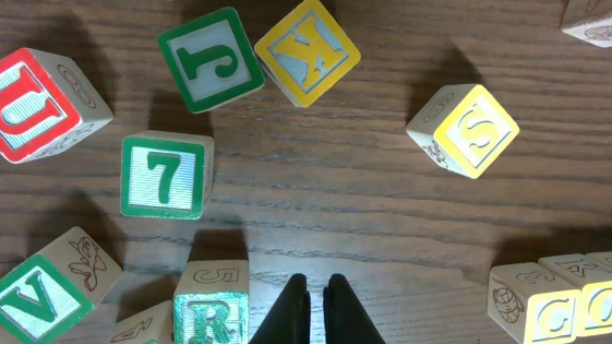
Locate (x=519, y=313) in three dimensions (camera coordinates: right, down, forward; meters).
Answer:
(0.107, 0.071, 0.175)

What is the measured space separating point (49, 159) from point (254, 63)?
102mm

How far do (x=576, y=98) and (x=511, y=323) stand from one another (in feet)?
0.408

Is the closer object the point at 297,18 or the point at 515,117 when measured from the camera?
the point at 297,18

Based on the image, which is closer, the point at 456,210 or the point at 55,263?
the point at 55,263

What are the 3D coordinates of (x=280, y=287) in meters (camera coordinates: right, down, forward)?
(-0.013, 0.059, 0.182)

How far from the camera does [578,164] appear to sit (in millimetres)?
192

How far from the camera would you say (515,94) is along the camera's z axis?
17.9cm

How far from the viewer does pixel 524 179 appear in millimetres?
189

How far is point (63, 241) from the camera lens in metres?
0.148

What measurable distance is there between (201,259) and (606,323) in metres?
0.208

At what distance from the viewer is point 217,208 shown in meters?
0.170

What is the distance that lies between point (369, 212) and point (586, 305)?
0.119m

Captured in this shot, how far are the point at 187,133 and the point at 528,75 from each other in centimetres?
17.1

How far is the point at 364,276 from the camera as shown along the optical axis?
188mm

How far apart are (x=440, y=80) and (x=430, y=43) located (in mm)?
18

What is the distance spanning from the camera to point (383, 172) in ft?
0.583

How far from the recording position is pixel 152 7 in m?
0.149

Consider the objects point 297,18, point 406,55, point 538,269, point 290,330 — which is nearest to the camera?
point 290,330

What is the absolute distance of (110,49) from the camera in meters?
0.151

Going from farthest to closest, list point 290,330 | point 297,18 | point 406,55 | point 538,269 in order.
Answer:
1. point 538,269
2. point 406,55
3. point 297,18
4. point 290,330

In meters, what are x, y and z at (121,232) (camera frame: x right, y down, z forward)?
(-0.086, 0.028, 0.166)

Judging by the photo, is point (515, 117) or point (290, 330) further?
point (515, 117)
